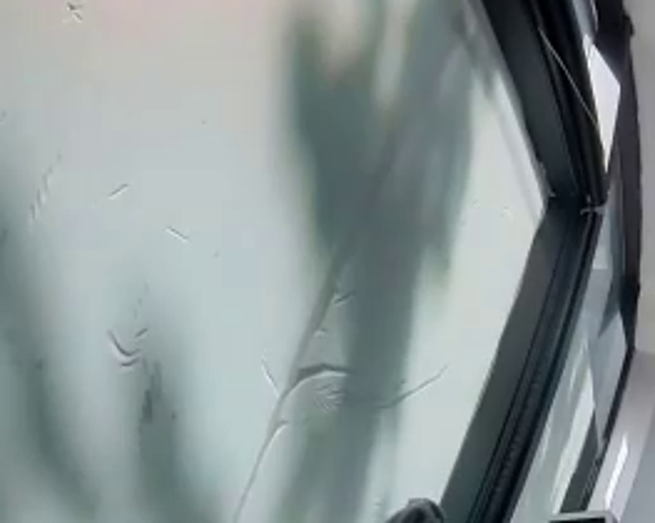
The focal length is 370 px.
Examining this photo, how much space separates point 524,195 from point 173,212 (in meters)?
0.577

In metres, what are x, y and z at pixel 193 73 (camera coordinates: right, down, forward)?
(-0.086, -0.124, 0.249)

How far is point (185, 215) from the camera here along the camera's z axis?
0.807 ft

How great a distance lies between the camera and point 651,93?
1.150m

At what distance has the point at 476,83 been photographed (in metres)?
0.493

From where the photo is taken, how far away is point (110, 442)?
0.200 meters

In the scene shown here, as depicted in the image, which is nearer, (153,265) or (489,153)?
(153,265)

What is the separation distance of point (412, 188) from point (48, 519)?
0.413 meters

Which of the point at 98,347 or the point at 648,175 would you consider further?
the point at 648,175

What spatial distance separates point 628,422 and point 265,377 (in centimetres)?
300.6

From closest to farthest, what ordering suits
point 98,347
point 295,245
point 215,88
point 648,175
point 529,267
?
1. point 98,347
2. point 215,88
3. point 295,245
4. point 529,267
5. point 648,175

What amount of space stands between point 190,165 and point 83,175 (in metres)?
0.065

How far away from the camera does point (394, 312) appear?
38.9cm

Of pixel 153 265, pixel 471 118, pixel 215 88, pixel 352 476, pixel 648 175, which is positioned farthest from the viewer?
pixel 648 175

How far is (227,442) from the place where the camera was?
9.97 inches

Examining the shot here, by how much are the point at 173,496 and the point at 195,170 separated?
21.7cm

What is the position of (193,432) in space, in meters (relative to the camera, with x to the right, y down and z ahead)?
(-0.096, 0.111, 0.236)

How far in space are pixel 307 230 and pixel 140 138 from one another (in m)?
0.137

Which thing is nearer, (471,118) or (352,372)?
(352,372)

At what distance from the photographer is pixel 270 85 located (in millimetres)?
288

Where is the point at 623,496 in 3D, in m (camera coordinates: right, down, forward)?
(2.140, 1.529, 1.808)

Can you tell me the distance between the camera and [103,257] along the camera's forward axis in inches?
8.29

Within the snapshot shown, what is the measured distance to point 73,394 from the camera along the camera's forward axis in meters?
0.191
